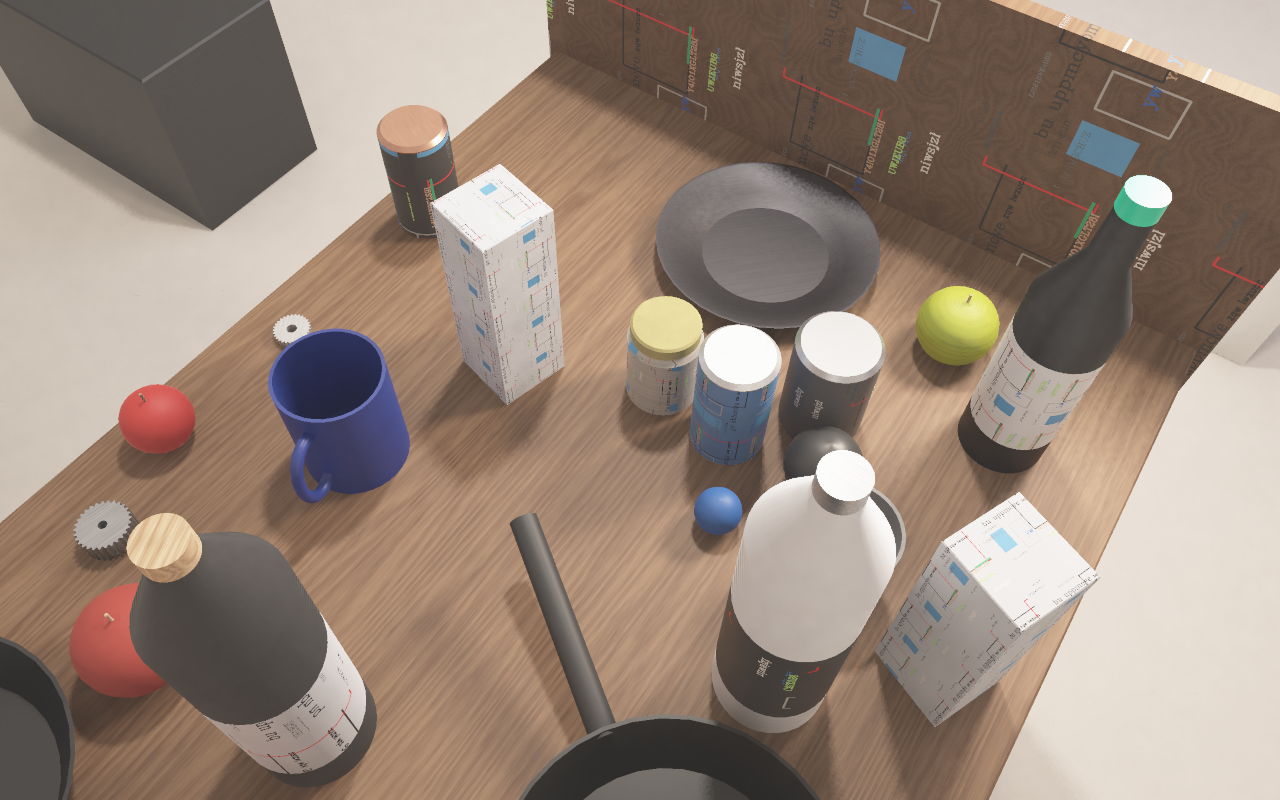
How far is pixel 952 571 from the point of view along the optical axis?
2.059 feet

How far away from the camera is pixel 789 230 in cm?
102.9

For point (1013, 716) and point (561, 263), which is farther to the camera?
point (561, 263)

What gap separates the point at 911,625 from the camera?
70.9 centimetres

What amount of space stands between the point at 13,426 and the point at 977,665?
1834mm

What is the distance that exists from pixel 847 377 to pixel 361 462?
0.40m

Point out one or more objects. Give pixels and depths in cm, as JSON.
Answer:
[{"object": "box", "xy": [502, 280], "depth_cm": 77.7}, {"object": "bottle", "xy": [1060, 338], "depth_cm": 72.8}]

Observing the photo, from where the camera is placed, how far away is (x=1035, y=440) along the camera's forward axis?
0.83 meters

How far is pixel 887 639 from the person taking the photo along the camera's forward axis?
754 mm

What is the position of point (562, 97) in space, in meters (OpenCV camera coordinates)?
(-0.089, -0.346, 1.144)

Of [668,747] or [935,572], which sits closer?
[935,572]

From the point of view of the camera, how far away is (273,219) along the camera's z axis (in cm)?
215.9

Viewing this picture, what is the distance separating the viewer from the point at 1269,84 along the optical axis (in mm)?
2484

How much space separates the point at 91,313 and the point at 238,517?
1421mm

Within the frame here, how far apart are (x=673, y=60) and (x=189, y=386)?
0.60 meters

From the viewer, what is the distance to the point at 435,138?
92.4 cm

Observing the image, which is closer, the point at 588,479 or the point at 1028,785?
the point at 588,479

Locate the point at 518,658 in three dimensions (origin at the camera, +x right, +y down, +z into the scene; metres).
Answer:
(-0.094, 0.200, 0.775)
